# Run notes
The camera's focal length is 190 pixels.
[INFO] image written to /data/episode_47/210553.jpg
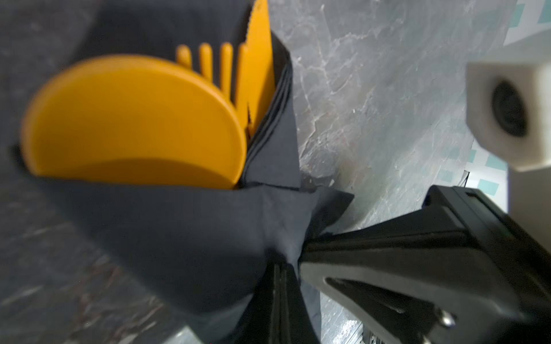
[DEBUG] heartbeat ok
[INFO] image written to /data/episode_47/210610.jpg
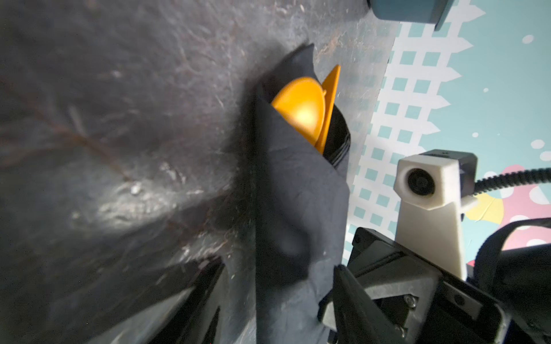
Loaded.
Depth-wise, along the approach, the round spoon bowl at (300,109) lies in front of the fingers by 0.9 inches.
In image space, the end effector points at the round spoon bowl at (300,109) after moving up.
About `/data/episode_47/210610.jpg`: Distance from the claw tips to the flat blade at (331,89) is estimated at 3.6 inches.
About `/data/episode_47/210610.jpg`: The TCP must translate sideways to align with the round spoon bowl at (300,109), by 0.4 inches right.
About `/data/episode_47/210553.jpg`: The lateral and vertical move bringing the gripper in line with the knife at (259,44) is 0.2 inches left and 3.6 inches up.
